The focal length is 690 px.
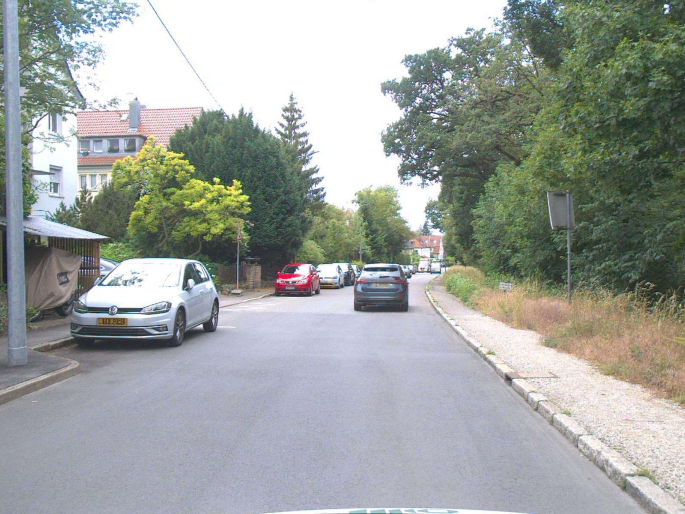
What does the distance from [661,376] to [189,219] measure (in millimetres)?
24454

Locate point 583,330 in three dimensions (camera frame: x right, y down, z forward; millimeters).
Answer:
(4051, 1179, 11494)

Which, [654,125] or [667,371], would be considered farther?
[654,125]

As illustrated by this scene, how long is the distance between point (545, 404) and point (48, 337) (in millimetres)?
9203

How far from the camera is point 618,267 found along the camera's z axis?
17533 mm

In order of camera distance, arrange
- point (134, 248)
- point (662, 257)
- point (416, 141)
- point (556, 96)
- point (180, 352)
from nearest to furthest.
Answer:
point (180, 352), point (556, 96), point (662, 257), point (134, 248), point (416, 141)

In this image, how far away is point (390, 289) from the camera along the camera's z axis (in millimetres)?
20979

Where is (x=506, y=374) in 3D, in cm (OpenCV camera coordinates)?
(220, 149, 919)

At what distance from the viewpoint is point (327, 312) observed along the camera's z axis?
67.6 ft

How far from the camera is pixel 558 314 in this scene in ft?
49.0

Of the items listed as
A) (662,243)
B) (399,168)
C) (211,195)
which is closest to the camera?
(662,243)

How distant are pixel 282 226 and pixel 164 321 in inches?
954

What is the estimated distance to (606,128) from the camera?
1289cm

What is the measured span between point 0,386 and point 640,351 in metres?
7.53

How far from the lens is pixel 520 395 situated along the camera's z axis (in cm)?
805

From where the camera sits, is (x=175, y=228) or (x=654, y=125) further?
(x=175, y=228)

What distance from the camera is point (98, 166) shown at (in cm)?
5064

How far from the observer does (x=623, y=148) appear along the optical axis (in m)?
14.1

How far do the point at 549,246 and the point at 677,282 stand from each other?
308 inches

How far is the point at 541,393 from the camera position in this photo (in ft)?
25.2

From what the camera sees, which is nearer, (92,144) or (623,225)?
(623,225)

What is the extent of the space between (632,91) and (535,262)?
13433mm

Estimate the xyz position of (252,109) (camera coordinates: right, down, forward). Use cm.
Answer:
(-469, -736, 3618)
